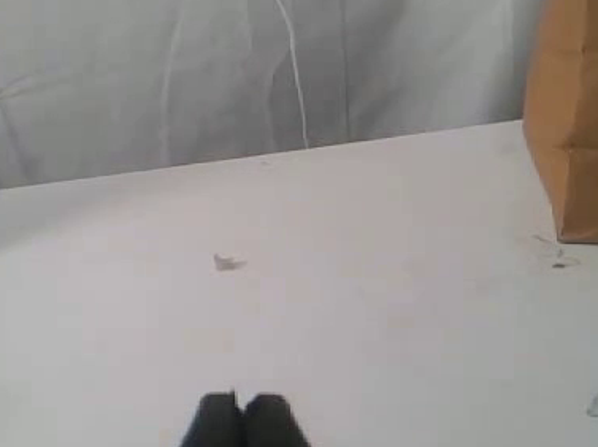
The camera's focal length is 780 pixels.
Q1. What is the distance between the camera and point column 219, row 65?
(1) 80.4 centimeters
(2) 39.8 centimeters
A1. (1) 80.4 centimeters

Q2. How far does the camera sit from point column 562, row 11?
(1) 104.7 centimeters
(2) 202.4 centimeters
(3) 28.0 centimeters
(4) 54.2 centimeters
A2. (4) 54.2 centimeters

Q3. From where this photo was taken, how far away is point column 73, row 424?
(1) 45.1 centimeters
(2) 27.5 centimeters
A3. (1) 45.1 centimeters

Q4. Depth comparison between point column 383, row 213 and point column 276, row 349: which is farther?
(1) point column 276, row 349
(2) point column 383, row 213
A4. (2) point column 383, row 213

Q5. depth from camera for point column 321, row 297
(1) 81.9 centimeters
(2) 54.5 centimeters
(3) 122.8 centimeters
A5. (2) 54.5 centimeters

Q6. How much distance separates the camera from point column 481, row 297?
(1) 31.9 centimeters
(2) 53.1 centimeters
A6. (2) 53.1 centimeters

